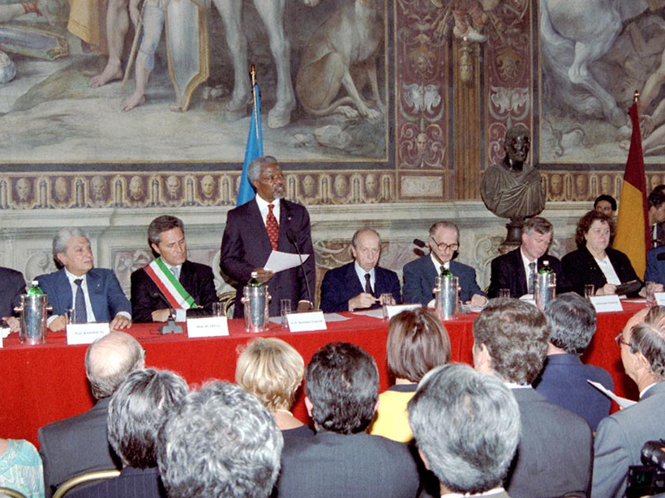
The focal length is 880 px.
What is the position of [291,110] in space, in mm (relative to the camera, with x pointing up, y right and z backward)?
(1251, -368, -7892)

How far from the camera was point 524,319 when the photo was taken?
9.86 feet

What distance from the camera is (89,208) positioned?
7.31 meters

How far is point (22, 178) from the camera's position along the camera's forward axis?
23.3ft

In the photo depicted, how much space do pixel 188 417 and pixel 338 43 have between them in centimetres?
660

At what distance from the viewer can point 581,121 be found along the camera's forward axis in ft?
29.3

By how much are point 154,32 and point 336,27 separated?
5.46ft

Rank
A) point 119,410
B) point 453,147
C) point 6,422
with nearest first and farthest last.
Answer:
point 119,410 < point 6,422 < point 453,147

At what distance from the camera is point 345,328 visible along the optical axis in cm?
458

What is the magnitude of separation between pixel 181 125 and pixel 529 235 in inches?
129

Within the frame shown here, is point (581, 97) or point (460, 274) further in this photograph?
point (581, 97)

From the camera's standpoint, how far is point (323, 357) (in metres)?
2.59

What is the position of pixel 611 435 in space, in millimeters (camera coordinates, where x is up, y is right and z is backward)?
(-599, 897, -2791)

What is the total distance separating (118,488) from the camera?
7.31 feet

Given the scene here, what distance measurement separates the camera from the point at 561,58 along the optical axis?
8.83 meters

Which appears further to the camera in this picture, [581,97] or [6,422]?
[581,97]

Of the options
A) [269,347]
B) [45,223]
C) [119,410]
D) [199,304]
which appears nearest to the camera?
[119,410]

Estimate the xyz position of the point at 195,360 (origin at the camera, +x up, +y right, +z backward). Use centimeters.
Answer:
(-54, -66, -427)

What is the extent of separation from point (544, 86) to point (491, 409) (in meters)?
7.39

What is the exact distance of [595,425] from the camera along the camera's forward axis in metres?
3.44

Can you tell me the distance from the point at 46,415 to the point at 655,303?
3.59 m

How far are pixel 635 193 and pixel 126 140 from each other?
448cm

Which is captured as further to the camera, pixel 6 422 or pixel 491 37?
pixel 491 37
